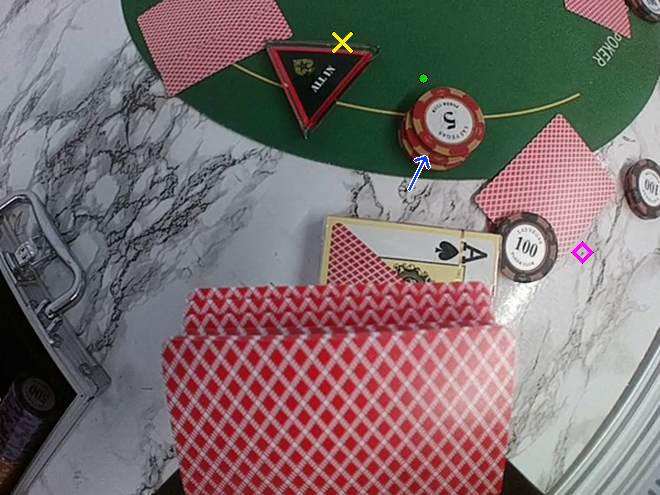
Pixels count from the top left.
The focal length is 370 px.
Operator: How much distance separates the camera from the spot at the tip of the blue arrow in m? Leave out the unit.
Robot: 0.185
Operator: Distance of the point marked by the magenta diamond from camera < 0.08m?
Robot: No
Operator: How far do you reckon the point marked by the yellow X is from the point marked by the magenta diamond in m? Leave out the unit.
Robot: 0.197
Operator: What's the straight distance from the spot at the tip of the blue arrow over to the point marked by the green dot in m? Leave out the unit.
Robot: 0.056
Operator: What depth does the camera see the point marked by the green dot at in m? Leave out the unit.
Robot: 0.200
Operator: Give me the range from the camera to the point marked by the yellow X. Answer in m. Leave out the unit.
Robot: 0.204
